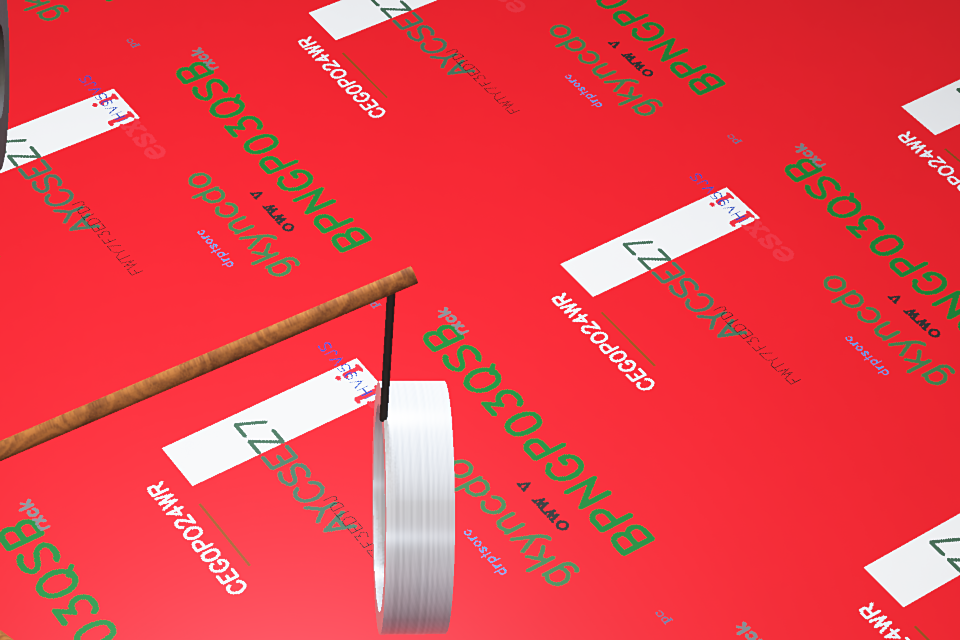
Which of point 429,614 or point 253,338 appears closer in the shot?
point 253,338

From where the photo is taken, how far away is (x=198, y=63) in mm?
1489

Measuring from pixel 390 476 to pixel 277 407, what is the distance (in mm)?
389

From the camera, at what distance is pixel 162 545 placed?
1246 millimetres

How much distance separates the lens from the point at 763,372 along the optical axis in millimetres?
1351

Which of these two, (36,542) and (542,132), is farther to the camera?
(542,132)

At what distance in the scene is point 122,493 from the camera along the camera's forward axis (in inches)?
49.88

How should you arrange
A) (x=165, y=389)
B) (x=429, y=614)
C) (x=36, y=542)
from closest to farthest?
(x=165, y=389) < (x=429, y=614) < (x=36, y=542)

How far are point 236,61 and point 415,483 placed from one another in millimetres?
609

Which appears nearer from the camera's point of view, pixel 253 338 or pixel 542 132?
pixel 253 338

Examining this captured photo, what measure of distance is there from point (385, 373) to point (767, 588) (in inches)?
15.13

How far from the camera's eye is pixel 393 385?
96.3 centimetres

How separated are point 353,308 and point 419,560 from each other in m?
0.099

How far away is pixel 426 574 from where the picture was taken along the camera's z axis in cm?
93.4

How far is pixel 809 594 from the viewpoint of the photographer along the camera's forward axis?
1252 millimetres

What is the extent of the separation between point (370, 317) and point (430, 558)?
1.438 feet

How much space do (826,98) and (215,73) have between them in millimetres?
344

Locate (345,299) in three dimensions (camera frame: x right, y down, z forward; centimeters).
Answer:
(-4.5, -0.7, 89.1)

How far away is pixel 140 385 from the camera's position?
884mm

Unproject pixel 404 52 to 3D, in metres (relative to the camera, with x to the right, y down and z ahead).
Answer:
(-0.043, -0.151, 1.508)

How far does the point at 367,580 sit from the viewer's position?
1.240 meters

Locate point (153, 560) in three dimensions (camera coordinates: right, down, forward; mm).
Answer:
(-152, 112, 1240)

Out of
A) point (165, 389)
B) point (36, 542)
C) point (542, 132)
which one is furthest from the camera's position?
point (542, 132)
